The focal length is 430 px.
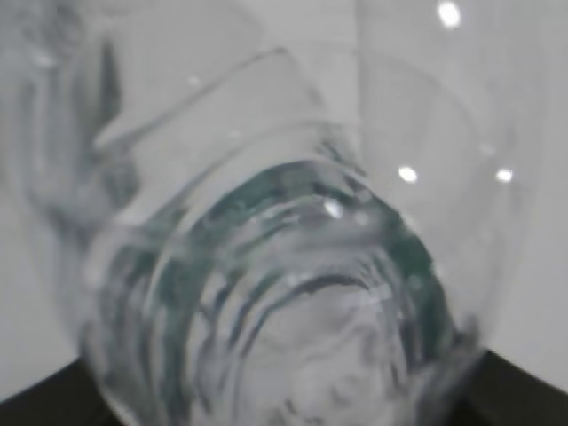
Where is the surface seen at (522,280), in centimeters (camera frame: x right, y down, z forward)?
(20.6, 7.3, 38.2)

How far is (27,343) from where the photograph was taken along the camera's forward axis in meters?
0.191

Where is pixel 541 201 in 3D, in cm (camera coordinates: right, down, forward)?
(22.0, 0.4, 37.8)

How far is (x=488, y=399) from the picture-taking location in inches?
2.50

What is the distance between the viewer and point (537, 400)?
0.206 ft

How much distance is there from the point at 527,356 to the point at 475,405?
1.234ft

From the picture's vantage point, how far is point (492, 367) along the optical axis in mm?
74

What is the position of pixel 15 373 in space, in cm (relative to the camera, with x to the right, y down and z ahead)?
(-11.5, 7.5, 18.6)

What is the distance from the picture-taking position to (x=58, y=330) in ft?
0.666

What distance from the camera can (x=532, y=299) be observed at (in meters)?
0.376

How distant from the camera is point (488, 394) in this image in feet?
0.213

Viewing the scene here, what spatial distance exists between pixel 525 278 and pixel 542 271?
0.015 m

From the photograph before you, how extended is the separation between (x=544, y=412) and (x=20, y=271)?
0.202m

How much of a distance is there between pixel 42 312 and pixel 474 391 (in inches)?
7.56

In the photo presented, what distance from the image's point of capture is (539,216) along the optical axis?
37.8 centimetres

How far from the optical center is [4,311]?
0.186 m
